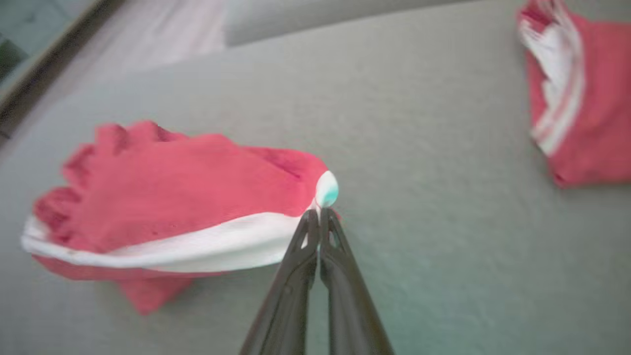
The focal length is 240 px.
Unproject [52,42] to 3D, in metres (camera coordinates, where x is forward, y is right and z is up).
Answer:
(1.582, -1.858, 1.095)

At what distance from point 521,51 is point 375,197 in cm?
21.0

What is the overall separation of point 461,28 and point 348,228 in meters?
0.260

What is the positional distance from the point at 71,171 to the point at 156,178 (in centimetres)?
10.3

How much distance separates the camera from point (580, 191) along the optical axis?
15.4 cm

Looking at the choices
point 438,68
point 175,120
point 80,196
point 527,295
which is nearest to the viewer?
point 527,295

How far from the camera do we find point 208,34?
4.383 ft

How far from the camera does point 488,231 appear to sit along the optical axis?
0.515ft

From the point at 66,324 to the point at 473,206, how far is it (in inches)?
14.19

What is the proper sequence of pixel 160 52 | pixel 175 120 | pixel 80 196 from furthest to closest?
pixel 160 52, pixel 175 120, pixel 80 196

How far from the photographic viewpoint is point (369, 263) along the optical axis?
0.544 ft

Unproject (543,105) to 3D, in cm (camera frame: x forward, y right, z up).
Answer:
(17.8, 17.3, 7.0)

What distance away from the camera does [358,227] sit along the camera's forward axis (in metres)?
0.177

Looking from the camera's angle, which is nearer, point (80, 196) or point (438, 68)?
point (80, 196)

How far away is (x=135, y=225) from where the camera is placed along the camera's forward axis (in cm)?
16.2

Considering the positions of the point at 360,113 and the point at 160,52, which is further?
the point at 160,52

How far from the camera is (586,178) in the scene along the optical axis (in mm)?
146

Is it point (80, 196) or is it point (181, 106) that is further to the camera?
point (181, 106)

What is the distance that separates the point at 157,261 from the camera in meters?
0.152

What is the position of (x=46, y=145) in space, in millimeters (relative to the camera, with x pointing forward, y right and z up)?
(371, -437, 85)

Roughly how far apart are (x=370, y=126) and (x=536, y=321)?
6.87 inches

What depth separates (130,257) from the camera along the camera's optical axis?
155mm

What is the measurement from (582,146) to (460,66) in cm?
12.8
